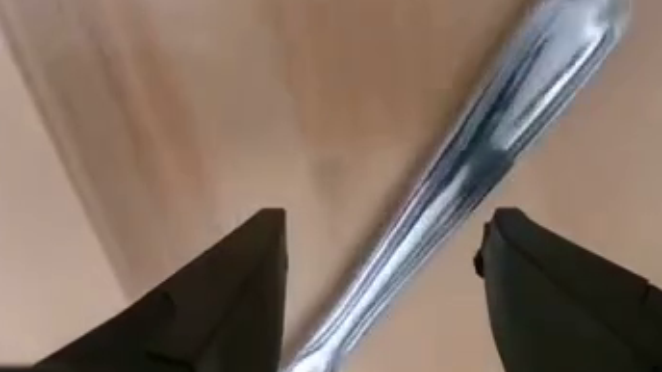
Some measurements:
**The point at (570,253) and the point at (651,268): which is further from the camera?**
The point at (651,268)

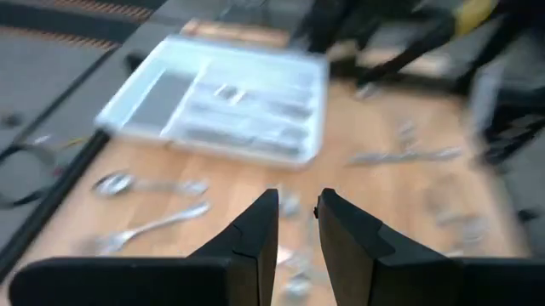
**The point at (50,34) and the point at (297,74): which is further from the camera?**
The point at (50,34)

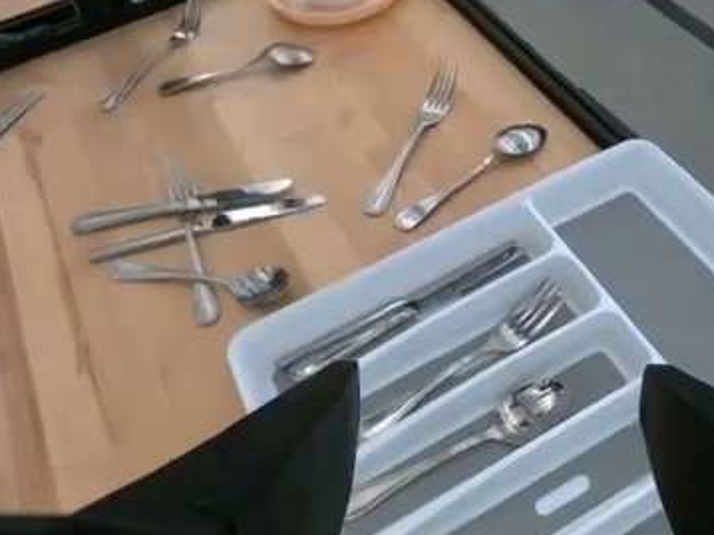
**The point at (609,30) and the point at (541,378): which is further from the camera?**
The point at (609,30)

